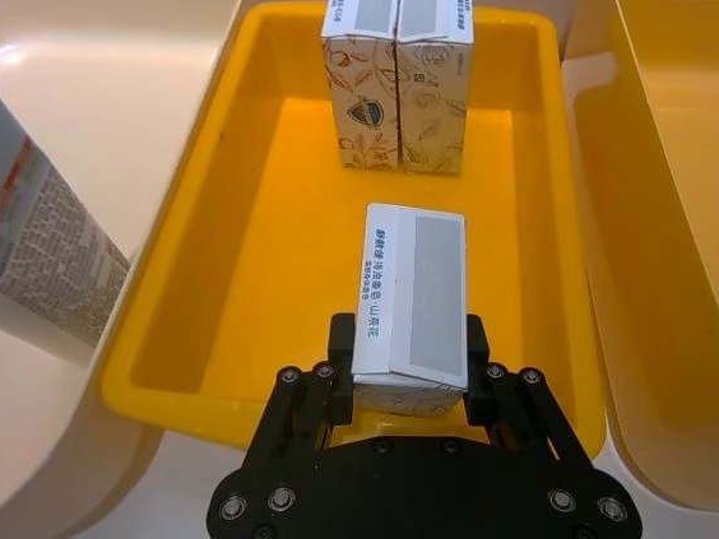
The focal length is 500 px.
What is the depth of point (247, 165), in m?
0.287
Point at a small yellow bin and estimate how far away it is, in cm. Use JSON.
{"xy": [253, 252], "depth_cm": 28.7}
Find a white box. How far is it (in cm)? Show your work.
Position in the image: (363, 3)
Endpoints: (325, 66), (395, 67)
Span in the image = √((395 − 325)² + (67 − 66)²) = 70 px
Physical span ≈ 3.5 cm
Depth = focal length × physical span ÷ span in the image = 500 × 3.5 ÷ 70 = 25.0 cm
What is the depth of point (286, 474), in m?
0.115
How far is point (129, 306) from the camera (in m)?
0.194
